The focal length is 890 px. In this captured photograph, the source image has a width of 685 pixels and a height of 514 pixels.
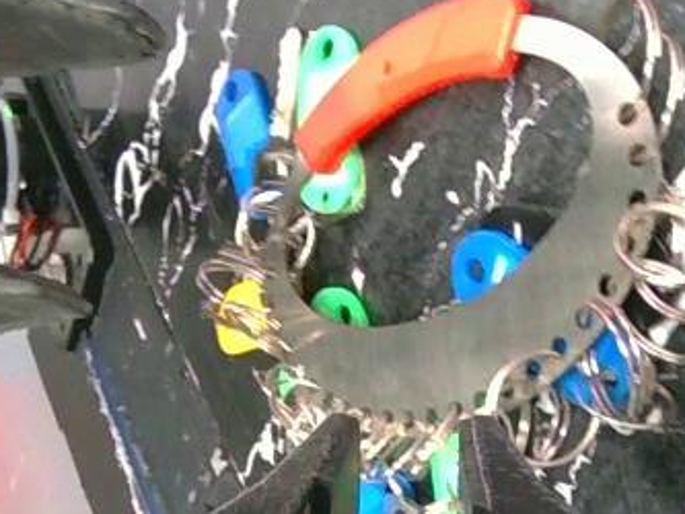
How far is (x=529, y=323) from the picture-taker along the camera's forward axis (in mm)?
172

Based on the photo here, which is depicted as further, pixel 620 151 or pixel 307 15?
pixel 307 15

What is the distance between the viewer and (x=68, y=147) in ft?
1.389

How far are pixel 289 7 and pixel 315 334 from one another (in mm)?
96

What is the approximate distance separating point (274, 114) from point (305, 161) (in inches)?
1.12

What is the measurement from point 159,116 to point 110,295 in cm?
9.6

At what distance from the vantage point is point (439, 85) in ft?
0.664

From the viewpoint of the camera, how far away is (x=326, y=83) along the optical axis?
24.3 cm

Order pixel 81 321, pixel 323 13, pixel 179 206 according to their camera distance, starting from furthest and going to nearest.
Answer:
pixel 81 321, pixel 179 206, pixel 323 13

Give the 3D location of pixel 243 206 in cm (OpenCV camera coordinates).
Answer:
(-2.7, -1.4, 26.5)

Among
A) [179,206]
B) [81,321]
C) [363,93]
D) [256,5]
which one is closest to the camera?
[363,93]

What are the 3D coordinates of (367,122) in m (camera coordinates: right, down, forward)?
(0.007, -0.032, 0.221)

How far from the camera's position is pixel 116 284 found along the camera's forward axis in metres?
0.393

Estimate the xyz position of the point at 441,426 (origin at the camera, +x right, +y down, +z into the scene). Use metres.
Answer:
(0.022, 0.038, 0.194)

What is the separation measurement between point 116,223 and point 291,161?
0.160m

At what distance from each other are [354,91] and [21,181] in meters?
0.262

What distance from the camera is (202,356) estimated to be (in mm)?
318

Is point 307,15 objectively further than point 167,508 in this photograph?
No

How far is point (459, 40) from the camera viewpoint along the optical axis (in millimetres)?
191

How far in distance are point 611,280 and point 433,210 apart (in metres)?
0.062

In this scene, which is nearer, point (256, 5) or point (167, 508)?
point (256, 5)

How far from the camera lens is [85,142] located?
40.8 centimetres

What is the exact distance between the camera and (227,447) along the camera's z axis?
305mm
